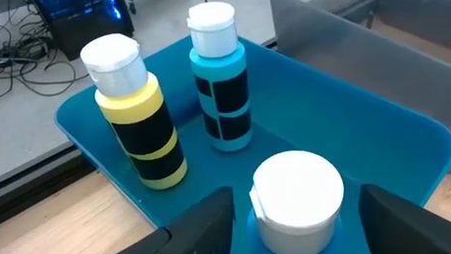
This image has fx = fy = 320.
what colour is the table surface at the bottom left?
light wood brown
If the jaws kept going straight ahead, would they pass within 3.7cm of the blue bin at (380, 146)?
No
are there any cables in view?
yes, there are some dark cables at the top left.
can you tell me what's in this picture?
a dark gripper reaches toward a white-capped container in a blue bin, with a yellow and black bottle and a blue and black bottle standing nearby.
